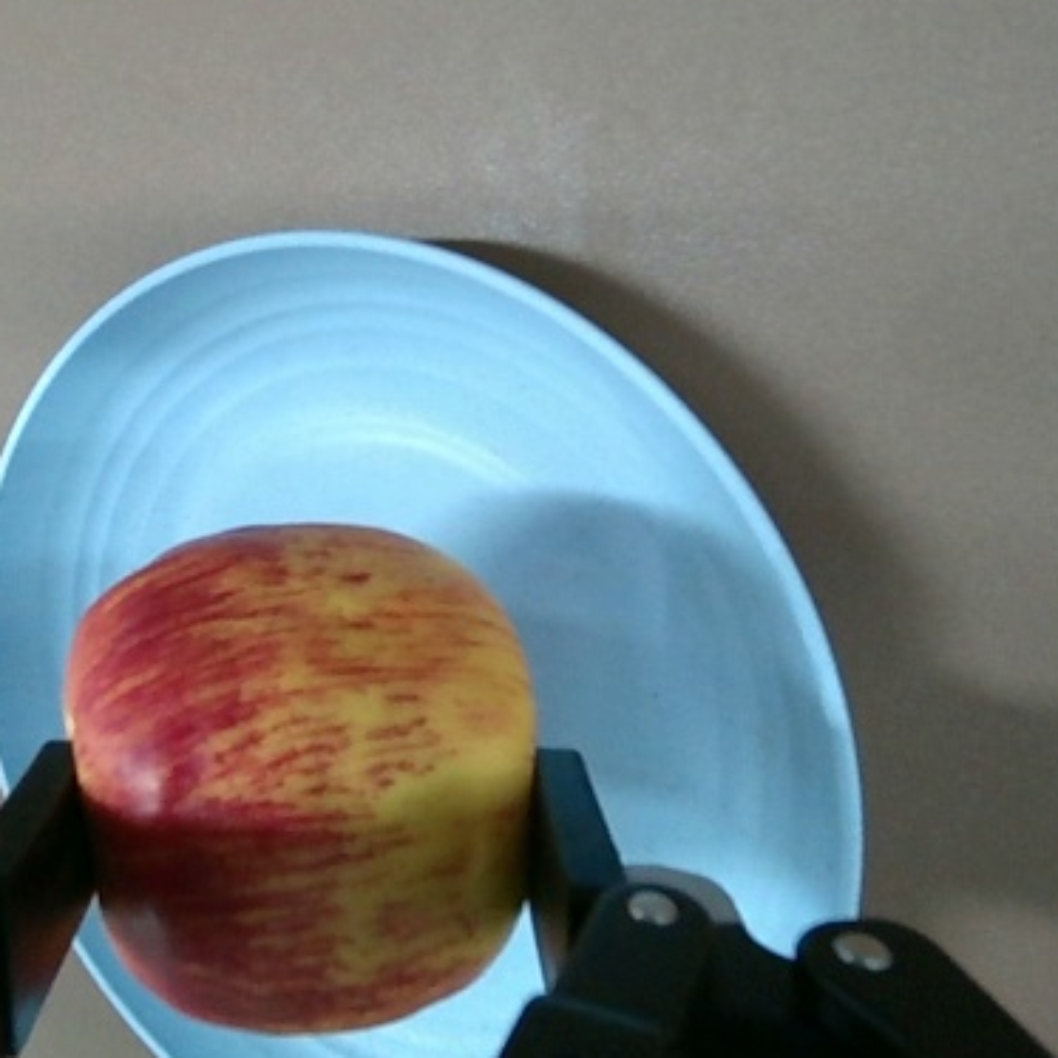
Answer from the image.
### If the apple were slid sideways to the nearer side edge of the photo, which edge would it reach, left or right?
Left

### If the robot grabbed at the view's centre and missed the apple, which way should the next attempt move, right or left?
Left

